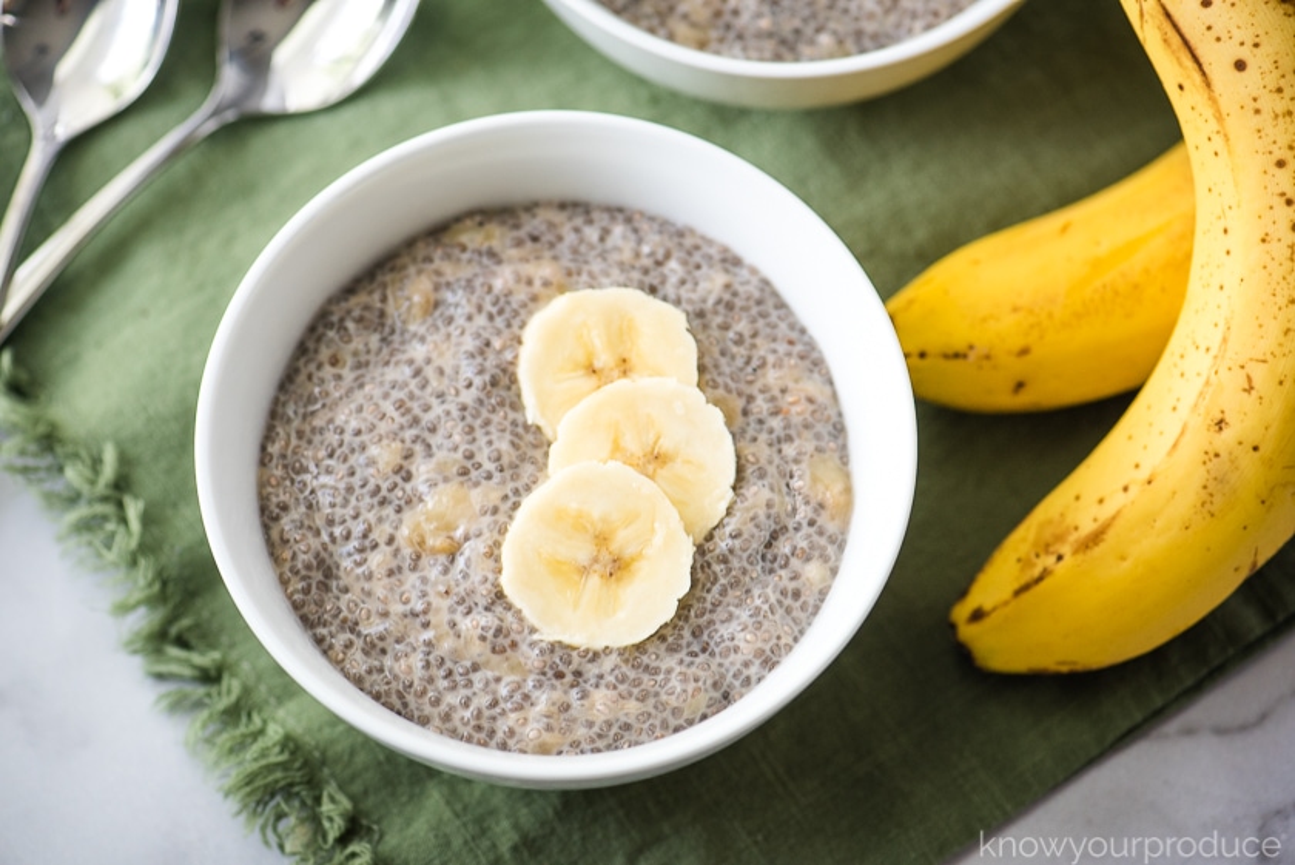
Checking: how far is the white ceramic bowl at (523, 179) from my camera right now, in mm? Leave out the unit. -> 358
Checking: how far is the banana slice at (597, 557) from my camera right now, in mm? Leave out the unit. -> 333
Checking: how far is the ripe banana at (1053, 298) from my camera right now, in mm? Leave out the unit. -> 364
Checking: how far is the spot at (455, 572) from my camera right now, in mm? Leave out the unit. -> 334
